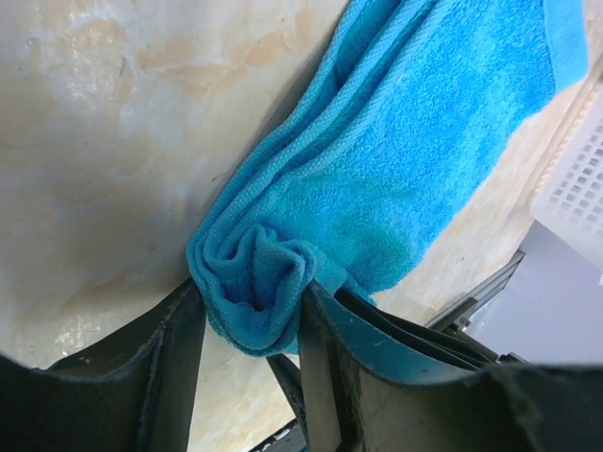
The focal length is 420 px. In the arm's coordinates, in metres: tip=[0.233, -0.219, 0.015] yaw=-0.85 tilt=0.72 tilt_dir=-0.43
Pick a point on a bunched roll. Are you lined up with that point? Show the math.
Bunched roll: pixel (254, 288)
Going straight down, the gripper lands at: (245, 284)
Error right in the image: about -0.001 m
Error up in the image: about 0.003 m
Image right, in the arm's axes = (cos(yaw), sin(yaw)) = (cos(-0.85), sin(-0.85)) = (0.660, -0.751)
Image up, in the arm's axes = (-sin(yaw), cos(yaw)) = (0.751, 0.660)
Move = error right * image right + error up * image up = -0.001 * (0.660, -0.751) + 0.003 * (0.751, 0.660) = (0.002, 0.003) m
New position = tip + move = (0.233, -0.219) + (0.002, 0.003) = (0.235, -0.216) m
Distance to move = sqrt(0.002^2 + 0.003^2) = 0.004 m
Lined up (within 0.02 m)? 0.004 < 0.02, so yes
